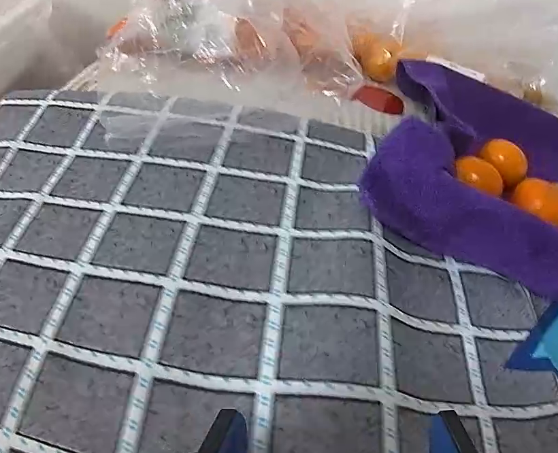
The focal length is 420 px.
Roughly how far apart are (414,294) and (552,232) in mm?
78

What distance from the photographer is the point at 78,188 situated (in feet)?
0.654

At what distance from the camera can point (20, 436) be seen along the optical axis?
104mm

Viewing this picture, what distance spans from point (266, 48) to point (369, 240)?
0.175 metres

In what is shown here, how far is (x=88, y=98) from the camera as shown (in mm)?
247

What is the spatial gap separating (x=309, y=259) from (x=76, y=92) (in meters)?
0.198

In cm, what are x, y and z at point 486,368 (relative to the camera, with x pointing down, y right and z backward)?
(5.6, 8.5, -15.0)

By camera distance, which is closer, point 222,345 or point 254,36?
point 222,345

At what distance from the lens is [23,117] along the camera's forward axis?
23.0 cm

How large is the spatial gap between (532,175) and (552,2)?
21.6 cm

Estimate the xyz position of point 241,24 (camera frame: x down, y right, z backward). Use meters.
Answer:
(-0.153, -0.032, -0.288)

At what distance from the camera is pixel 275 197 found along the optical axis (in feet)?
0.688

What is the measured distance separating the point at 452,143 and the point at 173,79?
7.12 inches

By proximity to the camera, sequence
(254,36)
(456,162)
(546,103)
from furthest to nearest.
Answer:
(546,103) > (254,36) > (456,162)

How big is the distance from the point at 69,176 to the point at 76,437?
140mm

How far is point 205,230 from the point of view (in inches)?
7.40

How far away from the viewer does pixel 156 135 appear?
0.233m

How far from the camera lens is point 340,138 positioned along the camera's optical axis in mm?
256

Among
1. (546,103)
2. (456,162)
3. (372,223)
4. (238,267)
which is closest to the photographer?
(238,267)

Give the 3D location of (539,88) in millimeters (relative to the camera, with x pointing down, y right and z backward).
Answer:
(-164, 266, -371)

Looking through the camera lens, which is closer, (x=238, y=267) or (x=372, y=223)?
(x=238, y=267)

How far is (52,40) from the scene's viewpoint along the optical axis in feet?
1.289

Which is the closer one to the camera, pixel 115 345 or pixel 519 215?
pixel 115 345
